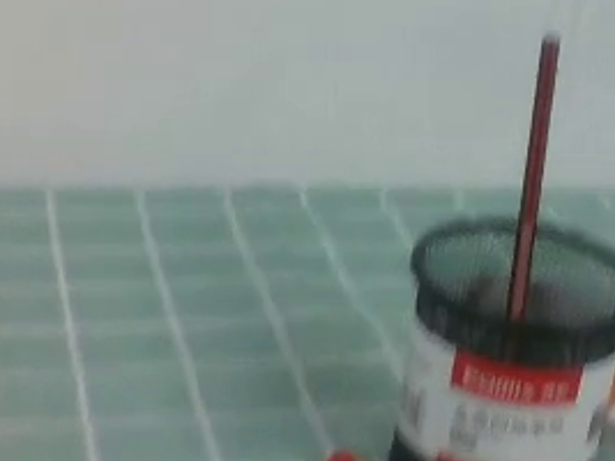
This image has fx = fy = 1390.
Is it the case that the spot at (471,289) lies farther from the camera than the spot at (116,88)?

No.

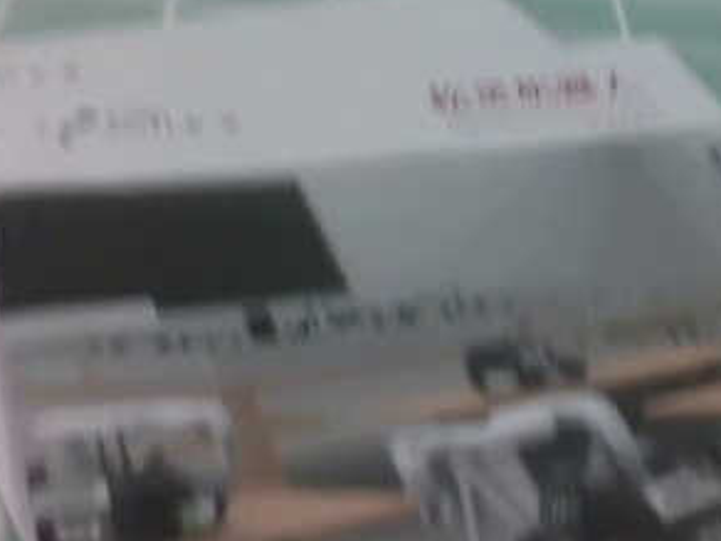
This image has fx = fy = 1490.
Is it the case that the spot at (354,208) lies farther from the camera than the spot at (386,431)?

Yes.

